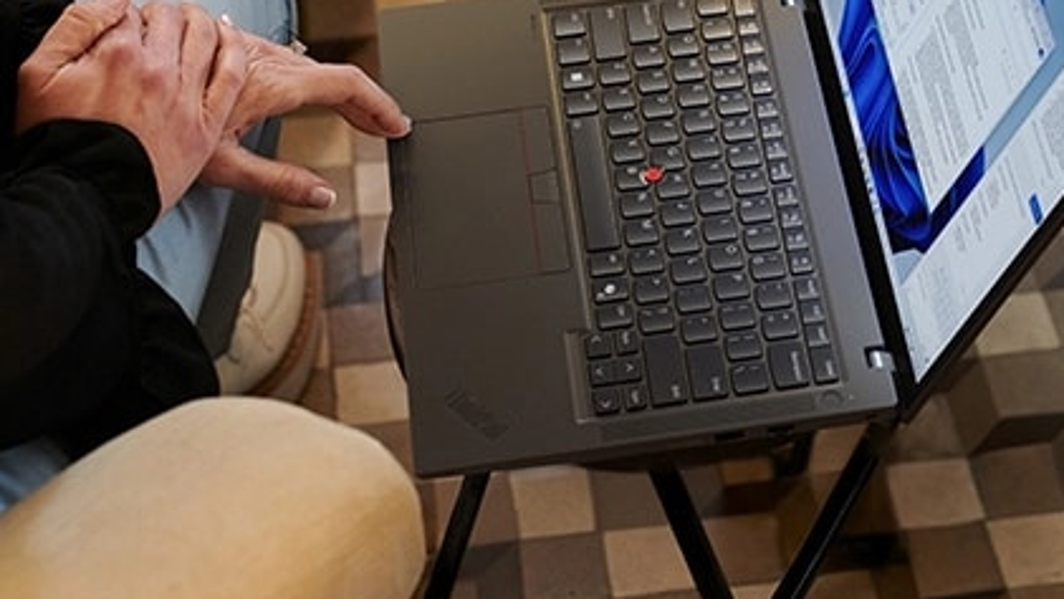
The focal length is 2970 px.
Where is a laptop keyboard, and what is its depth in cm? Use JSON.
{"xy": [686, 203], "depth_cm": 164.0}
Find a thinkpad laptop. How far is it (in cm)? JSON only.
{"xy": [759, 147], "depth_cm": 165.8}
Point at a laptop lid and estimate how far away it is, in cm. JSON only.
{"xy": [974, 39], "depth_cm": 155.7}
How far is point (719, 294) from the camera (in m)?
1.61
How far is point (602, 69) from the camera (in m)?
1.69
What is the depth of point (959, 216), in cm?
155.2
